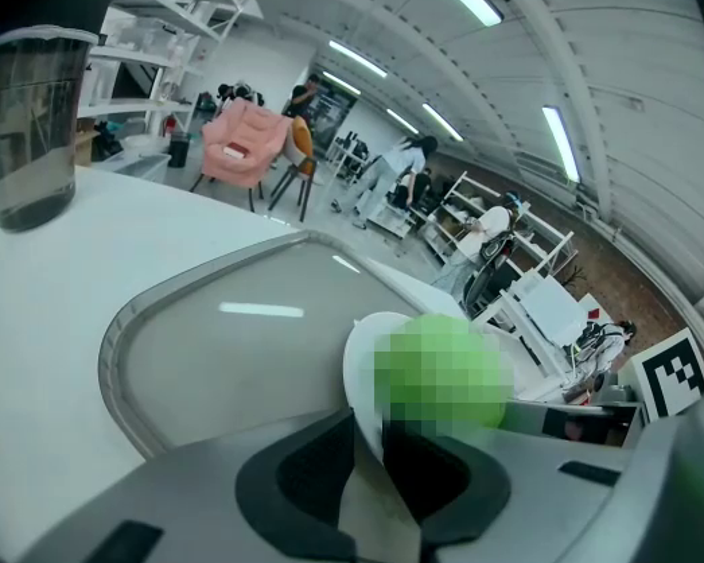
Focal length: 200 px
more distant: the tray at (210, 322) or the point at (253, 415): the tray at (210, 322)
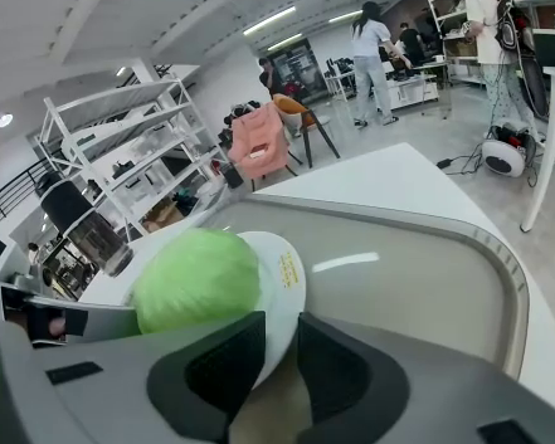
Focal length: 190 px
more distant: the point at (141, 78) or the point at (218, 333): the point at (141, 78)
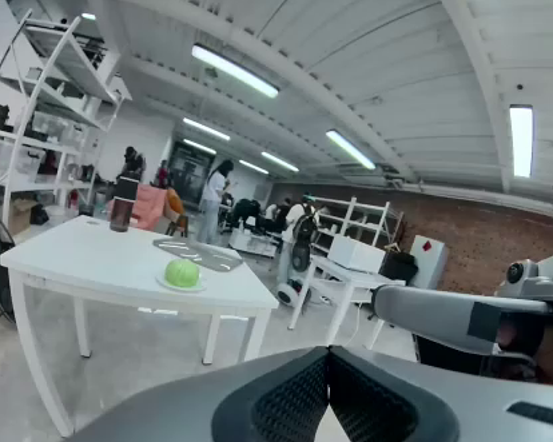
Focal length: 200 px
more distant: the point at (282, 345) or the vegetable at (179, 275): the point at (282, 345)
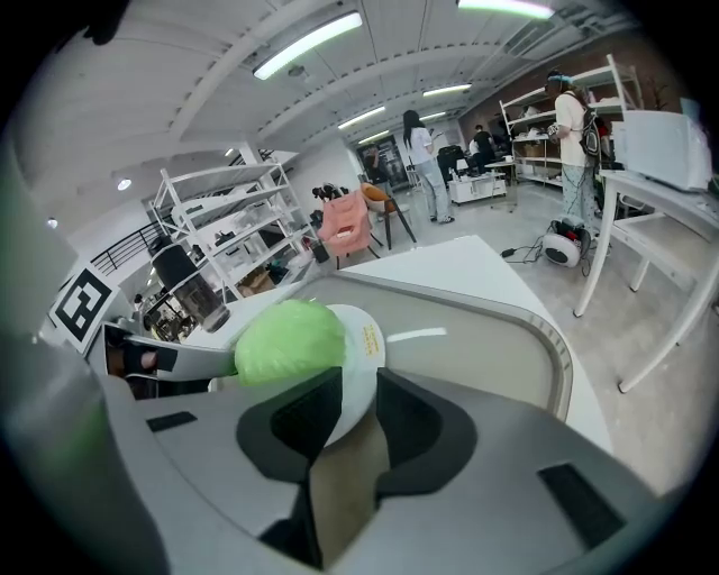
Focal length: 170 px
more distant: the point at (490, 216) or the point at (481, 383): the point at (490, 216)
